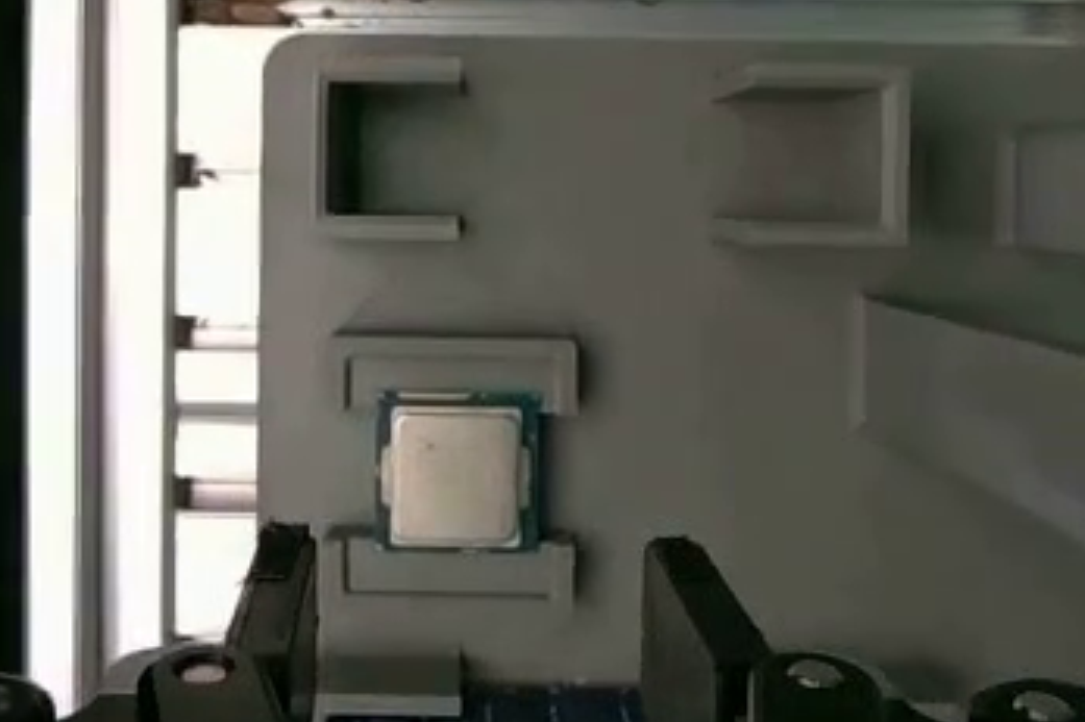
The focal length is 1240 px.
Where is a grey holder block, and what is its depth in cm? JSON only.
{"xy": [827, 189], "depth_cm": 29.5}
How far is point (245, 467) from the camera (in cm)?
30.6
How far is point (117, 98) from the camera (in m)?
0.308
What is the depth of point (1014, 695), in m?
0.108
